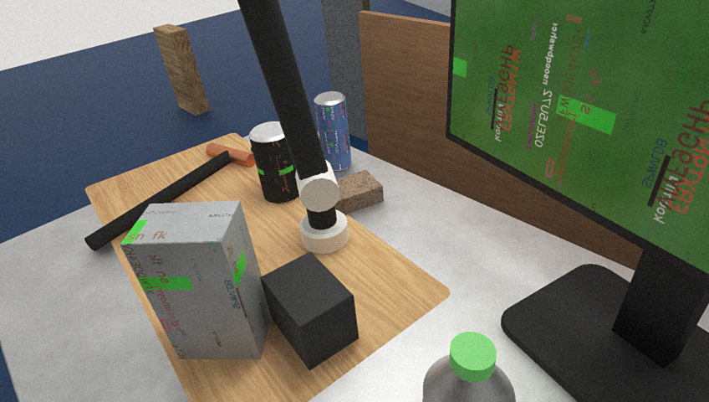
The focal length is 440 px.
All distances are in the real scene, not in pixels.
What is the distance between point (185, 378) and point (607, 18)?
52.5cm

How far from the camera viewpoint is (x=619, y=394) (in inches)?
16.23

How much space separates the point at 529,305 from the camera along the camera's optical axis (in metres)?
0.505

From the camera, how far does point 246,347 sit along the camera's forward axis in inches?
18.75

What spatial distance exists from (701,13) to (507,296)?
13.41 inches

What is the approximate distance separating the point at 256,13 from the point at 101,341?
41.8 cm

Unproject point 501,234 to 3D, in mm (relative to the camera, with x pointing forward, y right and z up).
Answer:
(623, 208, -47)

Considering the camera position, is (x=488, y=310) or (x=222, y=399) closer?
(x=222, y=399)

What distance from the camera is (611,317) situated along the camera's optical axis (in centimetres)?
48.2

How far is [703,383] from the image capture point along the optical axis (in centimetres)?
41.4

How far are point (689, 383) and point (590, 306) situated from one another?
0.108 meters

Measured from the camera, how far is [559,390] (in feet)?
1.411

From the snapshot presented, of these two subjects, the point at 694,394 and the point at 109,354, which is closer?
the point at 694,394

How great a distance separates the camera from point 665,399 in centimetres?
40.4

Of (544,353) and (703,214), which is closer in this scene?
(703,214)

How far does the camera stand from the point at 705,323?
477 millimetres

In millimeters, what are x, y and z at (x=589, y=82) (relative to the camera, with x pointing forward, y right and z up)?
(380, 203, 102)
